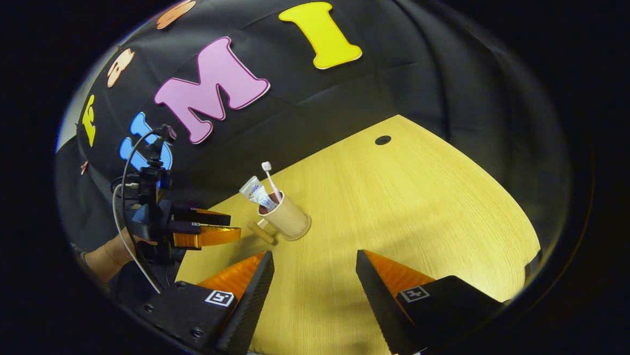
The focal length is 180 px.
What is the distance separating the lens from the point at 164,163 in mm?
546

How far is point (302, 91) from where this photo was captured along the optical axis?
0.492 metres

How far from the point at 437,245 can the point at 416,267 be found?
5.3cm

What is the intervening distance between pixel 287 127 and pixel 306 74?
22.1 cm

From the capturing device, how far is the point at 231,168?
657mm

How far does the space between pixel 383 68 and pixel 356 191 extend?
47.6cm

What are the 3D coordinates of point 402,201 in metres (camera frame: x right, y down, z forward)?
(0.177, 0.054, 0.317)

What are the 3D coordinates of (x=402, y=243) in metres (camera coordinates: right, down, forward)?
(0.150, 0.125, 0.250)

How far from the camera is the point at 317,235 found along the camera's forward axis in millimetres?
365

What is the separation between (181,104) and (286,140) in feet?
1.381

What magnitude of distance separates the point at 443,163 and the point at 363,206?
222mm

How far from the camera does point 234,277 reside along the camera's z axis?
96mm

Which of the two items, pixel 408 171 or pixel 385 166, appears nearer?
pixel 408 171

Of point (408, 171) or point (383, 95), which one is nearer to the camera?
point (408, 171)

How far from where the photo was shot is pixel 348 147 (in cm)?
58.4

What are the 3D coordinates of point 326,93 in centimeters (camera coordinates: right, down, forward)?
(4.1, -30.7, 50.7)

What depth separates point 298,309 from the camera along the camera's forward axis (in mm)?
229

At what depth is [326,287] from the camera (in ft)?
0.823

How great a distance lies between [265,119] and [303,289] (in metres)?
0.555

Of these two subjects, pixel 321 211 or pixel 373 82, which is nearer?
pixel 321 211

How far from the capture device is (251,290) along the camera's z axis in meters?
0.083
